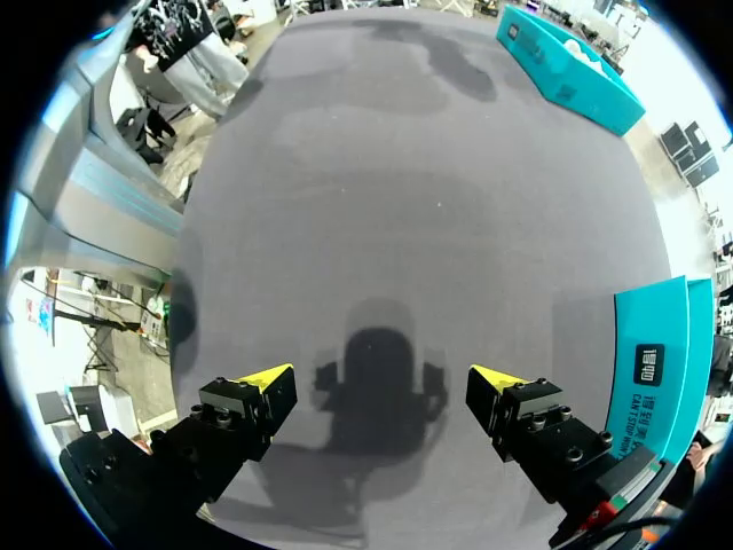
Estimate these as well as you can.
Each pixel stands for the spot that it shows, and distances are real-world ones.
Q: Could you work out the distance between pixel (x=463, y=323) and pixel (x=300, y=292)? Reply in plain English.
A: Best guess: 0.170 metres.
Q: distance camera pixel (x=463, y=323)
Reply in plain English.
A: Somewhere near 0.233 metres.
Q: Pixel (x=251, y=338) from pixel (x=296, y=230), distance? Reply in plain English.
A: About 0.130 metres, straight-line.
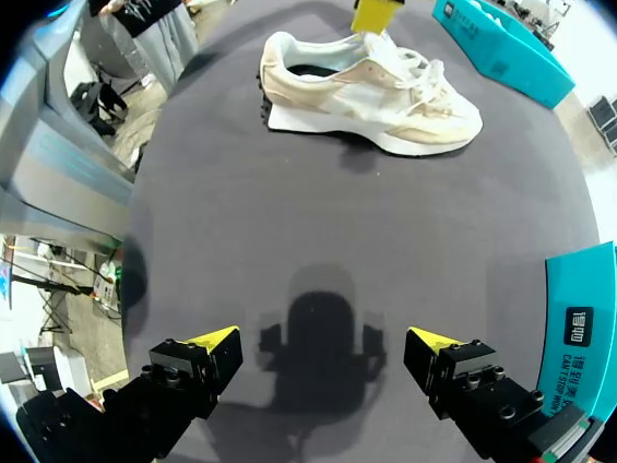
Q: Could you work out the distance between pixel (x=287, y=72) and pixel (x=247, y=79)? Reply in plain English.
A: Best guess: 0.179 metres.
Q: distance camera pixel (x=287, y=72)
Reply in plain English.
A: Somewhere near 0.195 metres.
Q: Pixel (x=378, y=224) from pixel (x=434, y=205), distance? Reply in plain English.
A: About 0.076 metres, straight-line.
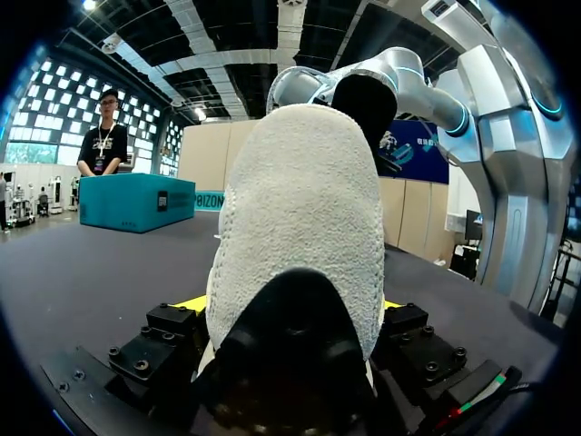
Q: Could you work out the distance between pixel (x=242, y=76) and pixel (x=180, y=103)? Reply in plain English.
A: Best guess: 2.545 metres.
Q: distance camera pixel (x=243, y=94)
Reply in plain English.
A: Somewhere near 5.515 metres.
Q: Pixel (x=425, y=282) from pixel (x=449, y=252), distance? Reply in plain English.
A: About 2.947 metres, straight-line.
